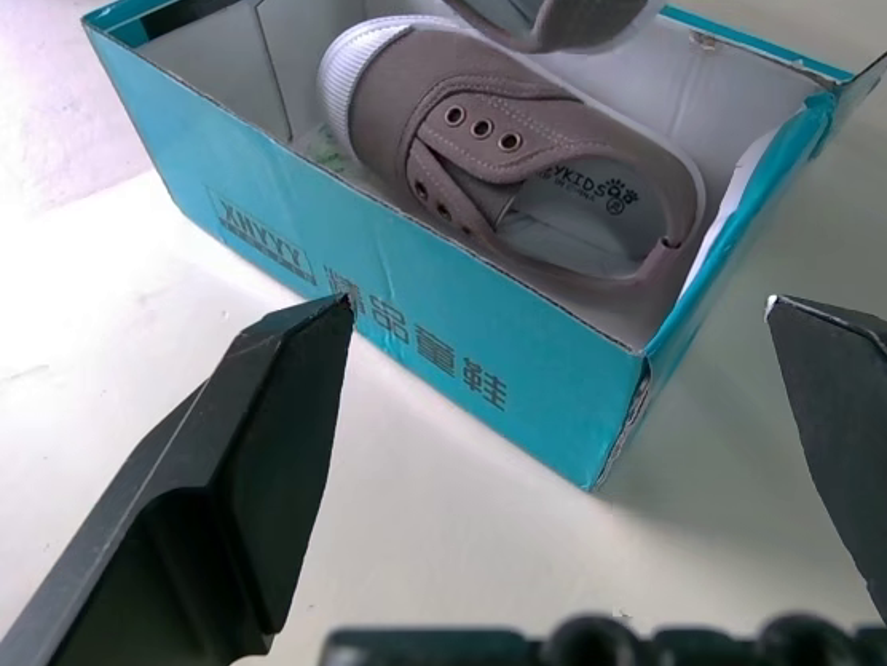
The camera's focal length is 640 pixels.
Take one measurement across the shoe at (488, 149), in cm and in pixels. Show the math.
Real size: about 15.8 cm
Endpoints: (325, 54), (682, 262)
Size in the image = sqrt((682 - 325)^2 + (262 - 54)^2) = 413 px
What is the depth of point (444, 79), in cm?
23.3
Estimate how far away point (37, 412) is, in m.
0.20
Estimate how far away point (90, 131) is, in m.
0.30
